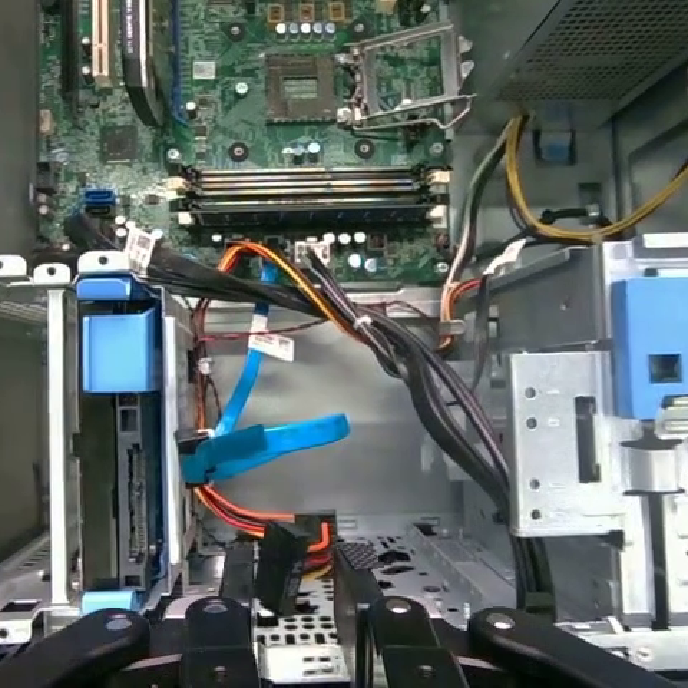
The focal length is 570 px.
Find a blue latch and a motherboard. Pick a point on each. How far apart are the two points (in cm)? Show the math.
Blue latch: pixel (303, 436), depth ≈ 21.6 cm
Motherboard: pixel (204, 125), depth ≈ 33.8 cm
Difference across the image ≈ 17.4 cm
Depth difference = 33.8 - 21.6 = 12.2 cm
Straight-line distance = √(difference across the image² + depth difference²) = √(17.4² + 12.2²) = 21.3 cm
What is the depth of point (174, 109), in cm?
32.6
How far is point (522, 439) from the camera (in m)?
0.186
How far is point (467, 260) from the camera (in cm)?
32.6
